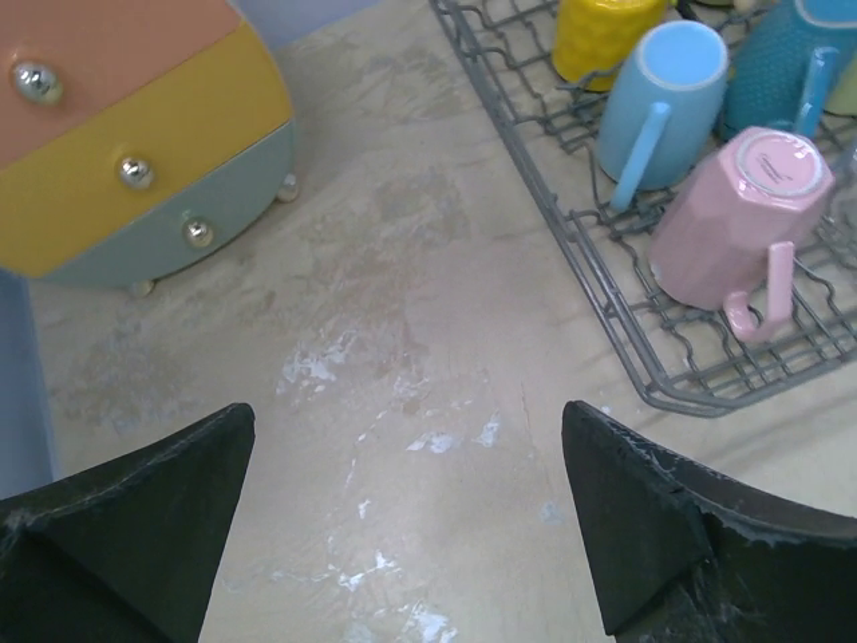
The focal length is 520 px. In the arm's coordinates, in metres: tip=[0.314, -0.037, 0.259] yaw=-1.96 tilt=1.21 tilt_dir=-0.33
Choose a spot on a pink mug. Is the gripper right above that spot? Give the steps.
Pink mug: pixel (751, 201)
Where the gripper would land: (466, 484)
Error right in the image ~ 0.174 m
Error up in the image ~ 0.142 m
Image right, in the arm's axes = (cos(yaw), sin(yaw)) = (cos(-1.96), sin(-1.96)) = (-0.379, -0.925)
Image up, in the arm's axes = (-sin(yaw), cos(yaw)) = (0.925, -0.379)
Move = error right * image right + error up * image up = 0.174 * (-0.379, -0.925) + 0.142 * (0.925, -0.379) = (0.065, -0.215) m
Target = tip + move = (0.314, -0.037) + (0.065, -0.215) = (0.379, -0.252) m
Length of the move = sqrt(0.065**2 + (-0.215)**2) = 0.225 m
Lined up (within 0.02 m)? 0.225 >= 0.02, so no
